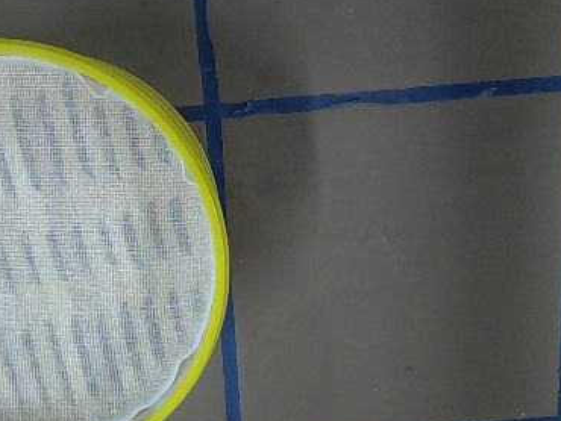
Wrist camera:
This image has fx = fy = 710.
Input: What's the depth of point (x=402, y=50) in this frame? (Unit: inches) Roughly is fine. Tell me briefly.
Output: About 18 in from the camera.
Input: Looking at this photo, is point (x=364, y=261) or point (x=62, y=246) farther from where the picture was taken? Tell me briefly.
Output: It would be point (x=364, y=261).
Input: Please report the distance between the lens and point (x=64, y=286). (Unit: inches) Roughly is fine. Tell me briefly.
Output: It's about 14 in away.
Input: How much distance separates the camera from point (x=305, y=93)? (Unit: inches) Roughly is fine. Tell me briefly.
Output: Approximately 18 in.
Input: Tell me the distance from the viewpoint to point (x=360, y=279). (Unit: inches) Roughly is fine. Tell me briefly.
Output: Its depth is about 19 in.
